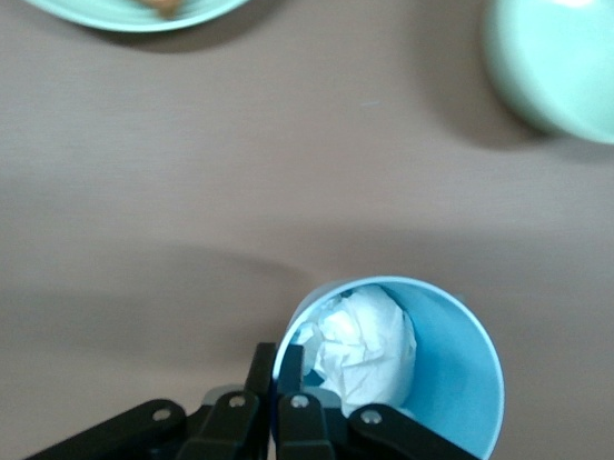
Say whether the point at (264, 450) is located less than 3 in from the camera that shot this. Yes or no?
no
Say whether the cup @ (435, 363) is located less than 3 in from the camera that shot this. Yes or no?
no
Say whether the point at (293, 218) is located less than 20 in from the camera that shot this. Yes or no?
yes
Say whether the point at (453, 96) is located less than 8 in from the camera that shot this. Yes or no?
no
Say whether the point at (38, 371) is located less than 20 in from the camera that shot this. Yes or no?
yes
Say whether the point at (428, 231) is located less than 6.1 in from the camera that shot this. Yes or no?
no
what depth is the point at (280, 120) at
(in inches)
9.9
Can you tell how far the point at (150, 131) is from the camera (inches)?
9.6
